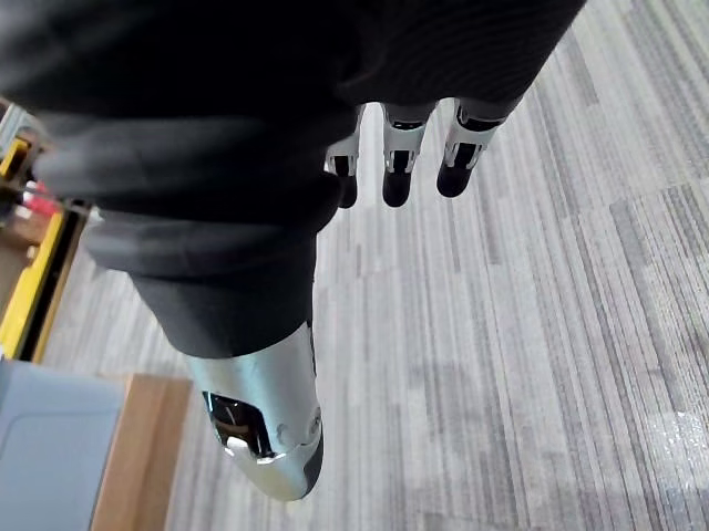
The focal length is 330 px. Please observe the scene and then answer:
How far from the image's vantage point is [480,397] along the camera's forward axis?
56.4 cm

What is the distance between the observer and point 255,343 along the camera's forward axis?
0.065 meters

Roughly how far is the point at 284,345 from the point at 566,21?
0.085m

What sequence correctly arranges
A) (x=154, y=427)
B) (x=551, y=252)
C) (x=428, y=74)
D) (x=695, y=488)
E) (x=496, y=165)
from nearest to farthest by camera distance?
(x=428, y=74) → (x=695, y=488) → (x=551, y=252) → (x=496, y=165) → (x=154, y=427)

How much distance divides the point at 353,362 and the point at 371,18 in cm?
75.0

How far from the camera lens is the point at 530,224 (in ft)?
1.966

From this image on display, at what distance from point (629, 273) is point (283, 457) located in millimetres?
601

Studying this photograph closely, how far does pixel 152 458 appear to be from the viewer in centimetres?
98.3

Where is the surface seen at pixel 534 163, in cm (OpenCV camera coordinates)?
(35.5, -21.5, 62.6)

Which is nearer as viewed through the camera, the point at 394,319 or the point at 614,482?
the point at 614,482

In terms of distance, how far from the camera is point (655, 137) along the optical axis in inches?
20.53

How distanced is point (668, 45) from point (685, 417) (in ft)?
1.942

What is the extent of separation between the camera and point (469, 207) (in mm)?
686

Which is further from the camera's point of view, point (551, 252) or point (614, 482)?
point (551, 252)

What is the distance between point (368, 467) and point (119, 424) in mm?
744

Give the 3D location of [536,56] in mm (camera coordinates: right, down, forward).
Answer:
(40, -46, 70)

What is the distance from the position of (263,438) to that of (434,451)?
1.988ft

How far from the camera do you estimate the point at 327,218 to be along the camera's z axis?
0.066 meters

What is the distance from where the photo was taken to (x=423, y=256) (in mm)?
720

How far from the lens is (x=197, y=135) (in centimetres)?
4.4

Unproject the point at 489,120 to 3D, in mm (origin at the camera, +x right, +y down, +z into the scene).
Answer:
(41, -44, 94)

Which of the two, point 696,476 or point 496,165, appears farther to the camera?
point 496,165

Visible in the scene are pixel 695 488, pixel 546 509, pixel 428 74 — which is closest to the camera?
pixel 428 74
